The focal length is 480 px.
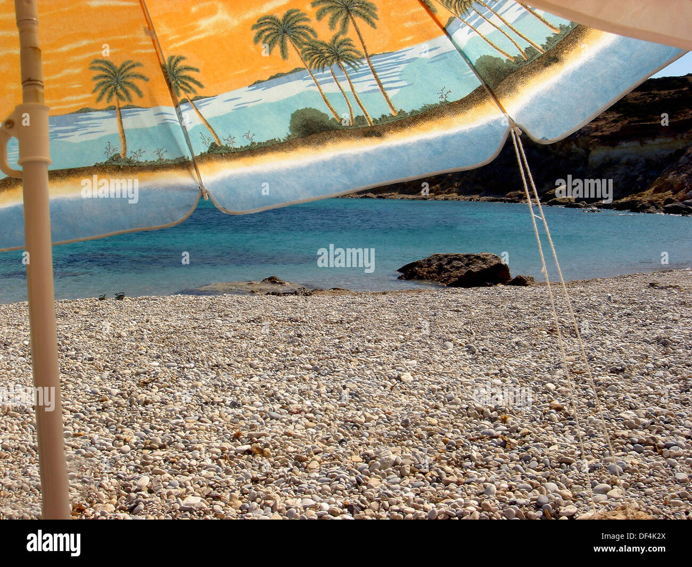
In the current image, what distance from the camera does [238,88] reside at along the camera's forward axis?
1.83 m

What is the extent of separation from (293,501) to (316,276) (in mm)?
17427

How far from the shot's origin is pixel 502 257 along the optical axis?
23.6 m

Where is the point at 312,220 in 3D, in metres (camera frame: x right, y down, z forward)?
(-2.75, -5.08, 39.31)

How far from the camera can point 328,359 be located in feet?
20.8

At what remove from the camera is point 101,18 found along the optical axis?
1.71m

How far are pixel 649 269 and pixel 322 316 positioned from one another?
46.2 ft

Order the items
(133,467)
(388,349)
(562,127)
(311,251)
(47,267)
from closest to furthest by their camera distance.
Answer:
(47,267) → (562,127) → (133,467) → (388,349) → (311,251)

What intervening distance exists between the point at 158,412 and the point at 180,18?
12.8 ft

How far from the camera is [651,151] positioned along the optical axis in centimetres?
4091

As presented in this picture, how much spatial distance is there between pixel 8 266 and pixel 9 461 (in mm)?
23835

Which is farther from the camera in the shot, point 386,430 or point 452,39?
point 386,430

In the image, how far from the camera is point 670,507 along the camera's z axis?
311 cm

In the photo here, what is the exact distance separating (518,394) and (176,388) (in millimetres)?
3693

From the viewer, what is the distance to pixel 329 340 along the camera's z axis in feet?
24.0

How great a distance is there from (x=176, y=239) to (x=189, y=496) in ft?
101

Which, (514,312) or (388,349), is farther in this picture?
(514,312)

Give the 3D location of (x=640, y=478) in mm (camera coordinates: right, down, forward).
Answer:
(2110, 1400, 3473)

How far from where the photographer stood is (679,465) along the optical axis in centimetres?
362

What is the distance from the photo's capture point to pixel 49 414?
1.08 m

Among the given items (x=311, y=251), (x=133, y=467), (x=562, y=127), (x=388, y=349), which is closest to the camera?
(x=562, y=127)

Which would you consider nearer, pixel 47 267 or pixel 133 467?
pixel 47 267
